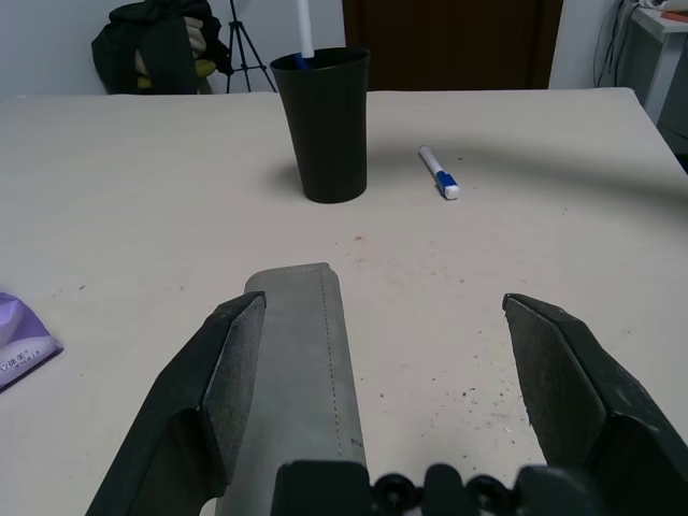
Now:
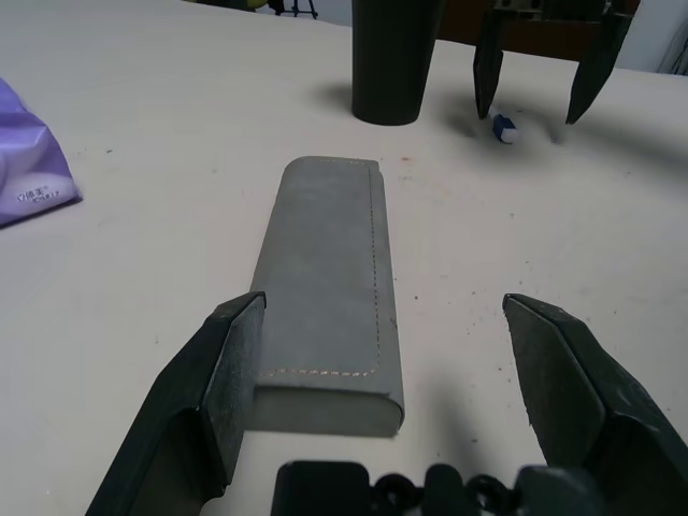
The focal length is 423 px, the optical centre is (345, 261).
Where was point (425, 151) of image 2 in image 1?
[375, 224]
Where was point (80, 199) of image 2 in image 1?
[60, 350]
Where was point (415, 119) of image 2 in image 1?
[363, 190]
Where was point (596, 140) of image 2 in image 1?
[532, 177]
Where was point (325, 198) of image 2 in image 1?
[283, 316]
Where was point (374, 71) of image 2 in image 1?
[315, 159]
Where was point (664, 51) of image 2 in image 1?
[595, 40]
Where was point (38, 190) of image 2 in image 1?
[19, 356]
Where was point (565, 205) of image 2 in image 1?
[510, 259]
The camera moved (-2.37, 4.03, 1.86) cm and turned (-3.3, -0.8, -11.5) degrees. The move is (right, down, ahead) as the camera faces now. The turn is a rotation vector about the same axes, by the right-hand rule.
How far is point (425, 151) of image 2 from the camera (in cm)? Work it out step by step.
In image 1: (375, 224)
Lens distortion: small
Without the rotation = (375, 224) rotated by (3.3, 0.8, 11.5) degrees = (390, 207)
Disparity in y = 207 - 151 = 56 px
Pixels from centre = 207 - 261 = -54 px
Depth = (focal length * move down - pixels from centre * move ahead) / disparity = (423 * 4.03 - (-54) * 1.86) / 56 = (1704.69 - (-100.44)) / 56 = 1805.13 / 56 = 32.2 cm
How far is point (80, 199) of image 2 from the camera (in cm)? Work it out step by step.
In image 1: (60, 350)
Lens distortion: small
Without the rotation = (60, 350) rotated by (3.3, 0.8, 11.5) degrees = (61, 267)
Disparity in y = 267 - 199 = 68 px
Pixels from centre = 267 - 261 = 6 px
Depth = (focal length * move down - pixels from centre * move ahead) / disparity = (423 * 4.03 - 6 * 1.86) / 68 = (1704.69 - 11.16) / 68 = 1693.53 / 68 = 24.9 cm
